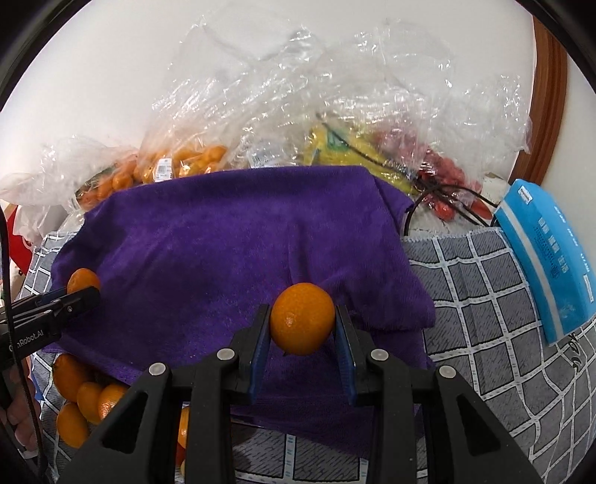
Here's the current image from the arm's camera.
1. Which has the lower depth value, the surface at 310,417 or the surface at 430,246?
the surface at 310,417
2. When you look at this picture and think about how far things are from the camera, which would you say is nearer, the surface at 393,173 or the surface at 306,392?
The surface at 306,392 is nearer the lens.
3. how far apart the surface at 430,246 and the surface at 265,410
Best guess: 182 millimetres.
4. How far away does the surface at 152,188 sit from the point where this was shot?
Looks like 227 millimetres.
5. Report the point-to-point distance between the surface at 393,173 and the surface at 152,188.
About 279 millimetres apart.
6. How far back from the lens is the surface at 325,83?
The depth is 202 millimetres.
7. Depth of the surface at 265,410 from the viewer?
Close to 88 millimetres.
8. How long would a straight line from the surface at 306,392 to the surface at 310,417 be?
Roughly 30 millimetres.
